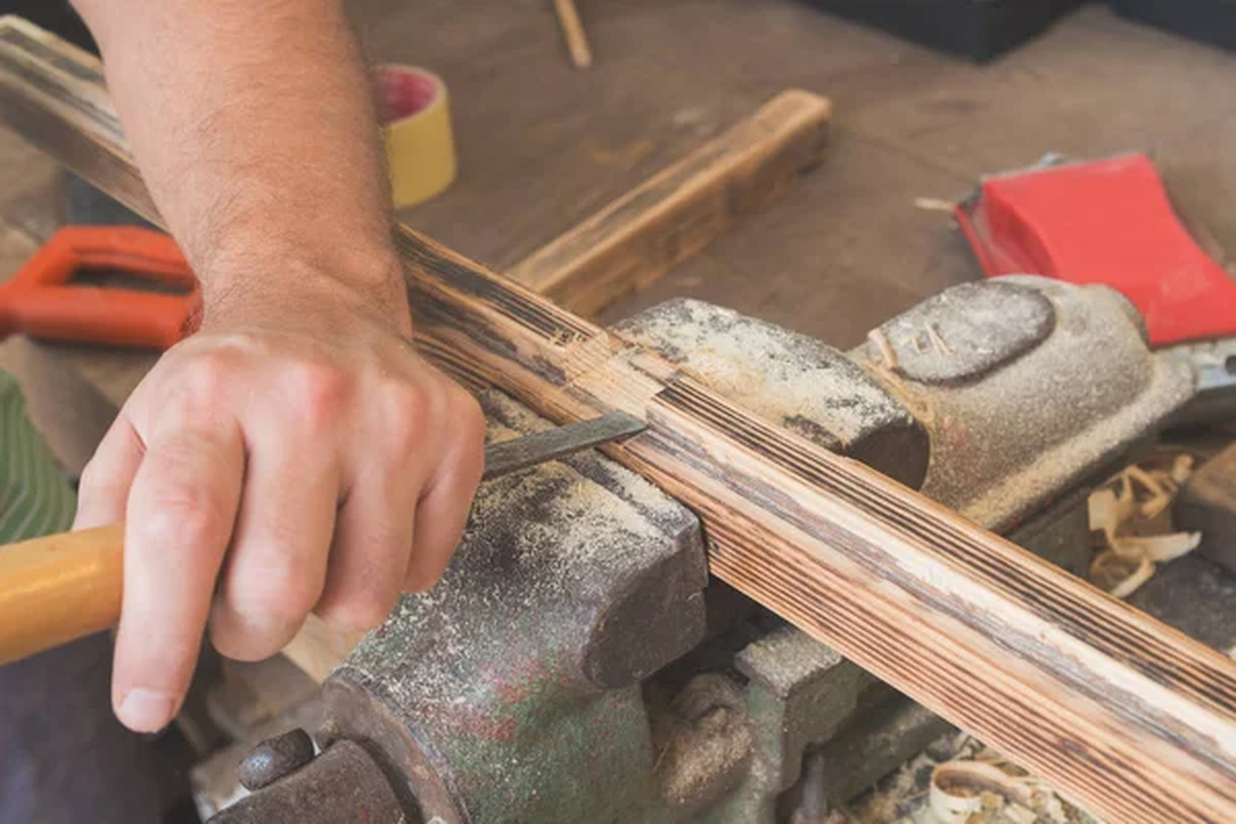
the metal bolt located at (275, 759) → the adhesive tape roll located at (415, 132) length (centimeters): 56.1
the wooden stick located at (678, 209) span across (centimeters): 4.5
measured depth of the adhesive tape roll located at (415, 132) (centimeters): 113.1
